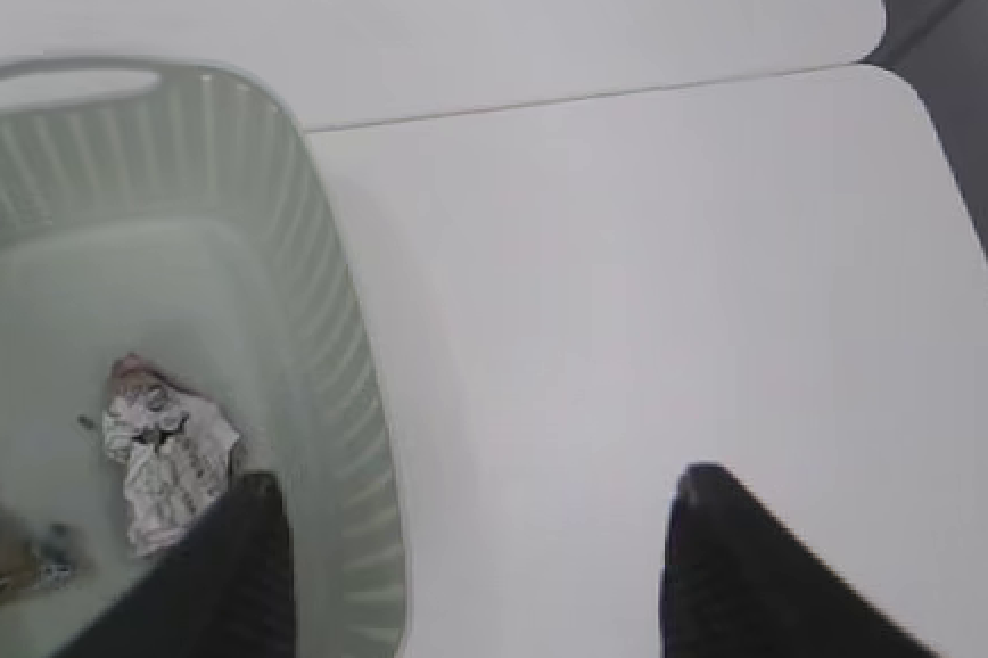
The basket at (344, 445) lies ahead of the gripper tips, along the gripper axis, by 22.2 cm.
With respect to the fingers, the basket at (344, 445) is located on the left.
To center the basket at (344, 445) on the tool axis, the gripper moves 4.0 cm left and 13.9 cm down.
